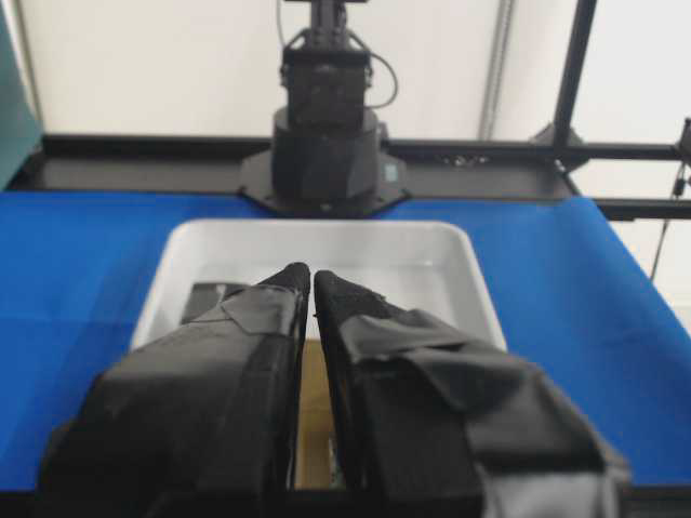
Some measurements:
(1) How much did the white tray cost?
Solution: The photo cannot show that.
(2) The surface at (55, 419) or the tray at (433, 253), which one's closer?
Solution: The surface at (55, 419).
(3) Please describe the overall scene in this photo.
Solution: Two dark gripper fingers, wrapped in black and grey material, extend over a white tray on a bright blue surface. A brown object and a small black item are partly visible in the tray area. Behind it stand a black mechanical base with a cable and a dark metal frame, against a pale backdrop.
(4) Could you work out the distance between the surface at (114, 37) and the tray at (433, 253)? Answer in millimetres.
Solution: About 872 mm.
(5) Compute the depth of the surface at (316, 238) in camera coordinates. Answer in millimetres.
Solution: About 674 mm.
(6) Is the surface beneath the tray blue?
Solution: Yes, it is blue.
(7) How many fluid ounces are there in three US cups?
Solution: 24 fluid ounces.
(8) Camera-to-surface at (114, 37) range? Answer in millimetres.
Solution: About 1254 mm.
